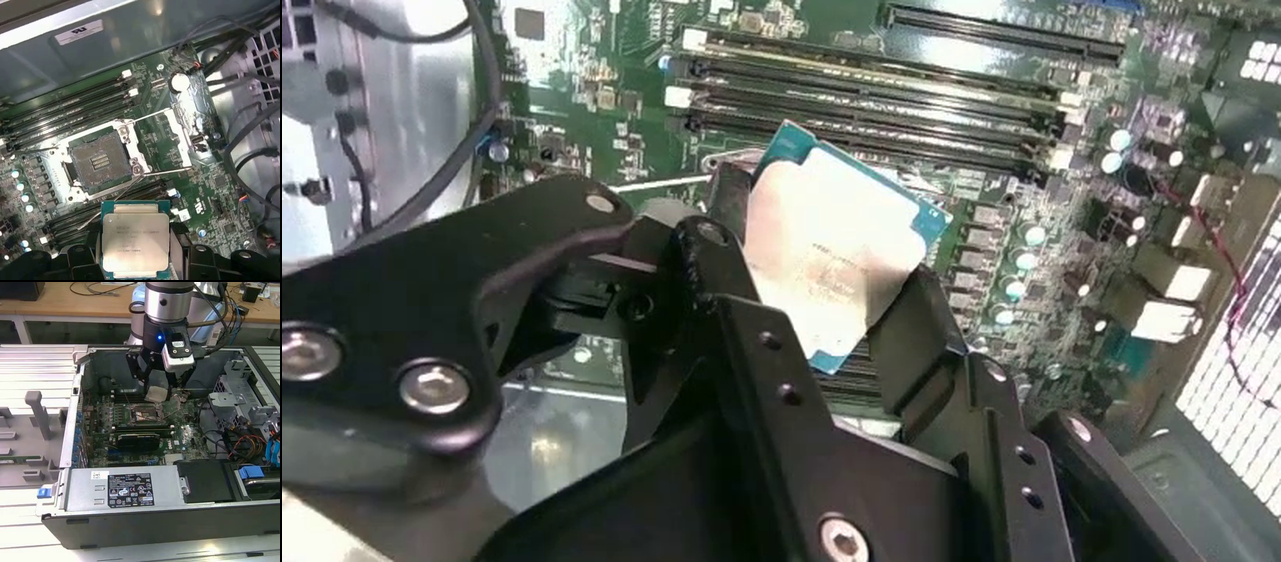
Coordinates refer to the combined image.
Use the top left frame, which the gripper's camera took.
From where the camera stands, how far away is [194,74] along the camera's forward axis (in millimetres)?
268

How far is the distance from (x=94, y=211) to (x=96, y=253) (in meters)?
0.153

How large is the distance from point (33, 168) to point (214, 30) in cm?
25.7

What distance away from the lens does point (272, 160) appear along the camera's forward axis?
298mm

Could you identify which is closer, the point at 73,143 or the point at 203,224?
the point at 73,143

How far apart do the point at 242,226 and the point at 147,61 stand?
8.61 inches

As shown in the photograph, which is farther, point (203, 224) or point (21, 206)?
point (203, 224)

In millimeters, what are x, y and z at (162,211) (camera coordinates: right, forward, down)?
(15, 151, 46)

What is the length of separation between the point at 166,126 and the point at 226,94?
3.41 inches

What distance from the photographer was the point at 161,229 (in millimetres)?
145

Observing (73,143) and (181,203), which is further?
(181,203)

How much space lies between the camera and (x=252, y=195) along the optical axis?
0.887 ft

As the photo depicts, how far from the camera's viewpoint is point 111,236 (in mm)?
141

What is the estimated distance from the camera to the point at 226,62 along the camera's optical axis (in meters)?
0.289

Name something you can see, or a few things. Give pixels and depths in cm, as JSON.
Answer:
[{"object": "motherboard", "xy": [215, 187], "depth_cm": 27.8}]

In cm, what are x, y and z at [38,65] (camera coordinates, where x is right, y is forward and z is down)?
(-7.7, 17.0, -5.7)

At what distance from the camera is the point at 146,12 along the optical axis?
15.1cm

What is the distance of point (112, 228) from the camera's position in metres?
0.141
